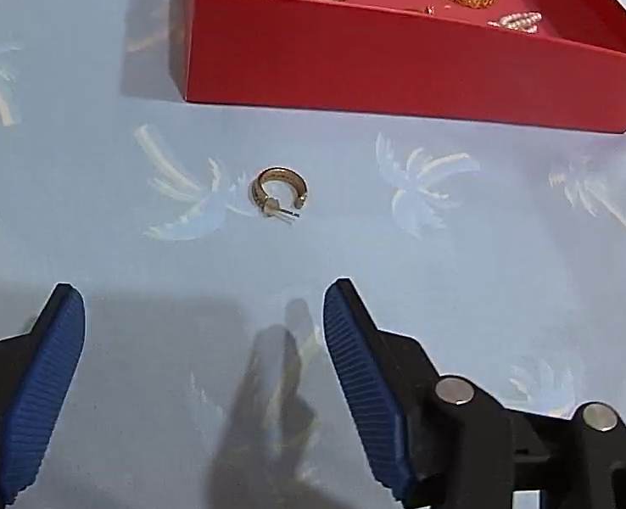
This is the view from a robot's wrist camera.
Let me know the depth of the surface at (207, 105). Roughly is fine.
Answer: 182 mm
Which is farther away in this picture, the surface at (461, 432) or the surface at (66, 109)?
Answer: The surface at (66, 109)
How far apart, point to point, are the surface at (207, 105) and the surface at (93, 276)? Roughly is fine.
Answer: 80 mm
